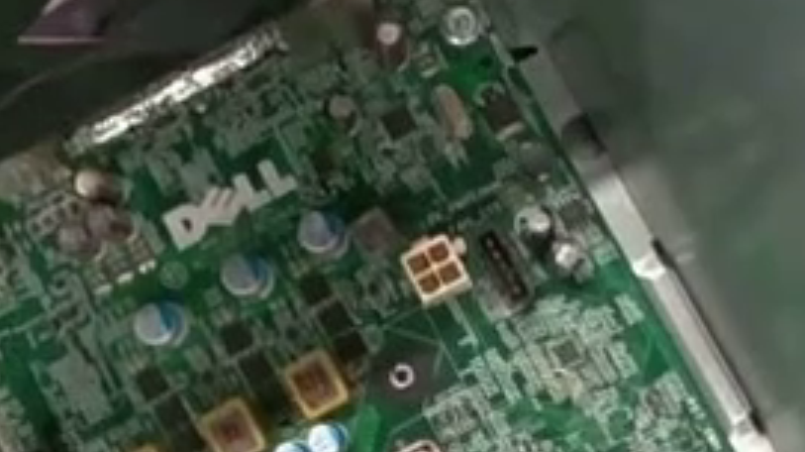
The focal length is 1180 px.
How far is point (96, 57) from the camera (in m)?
0.18
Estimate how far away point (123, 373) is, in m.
0.23
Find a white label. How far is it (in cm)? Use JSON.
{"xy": [227, 203], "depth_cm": 23.3}
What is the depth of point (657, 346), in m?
0.23
